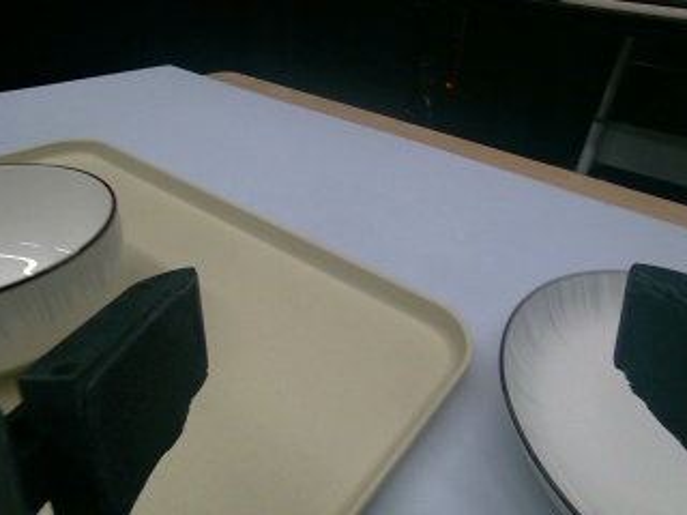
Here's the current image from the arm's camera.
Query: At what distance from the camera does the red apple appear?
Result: This image doesn't seem to have a red apple in it.
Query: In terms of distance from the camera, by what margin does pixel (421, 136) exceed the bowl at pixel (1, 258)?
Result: Around 10.3 inches, I think.
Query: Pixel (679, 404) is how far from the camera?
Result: Depth: 2.9 inches.
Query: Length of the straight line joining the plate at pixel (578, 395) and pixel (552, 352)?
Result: Best guess: 0.9 inches.
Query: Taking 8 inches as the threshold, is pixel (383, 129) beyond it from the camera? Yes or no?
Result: Yes
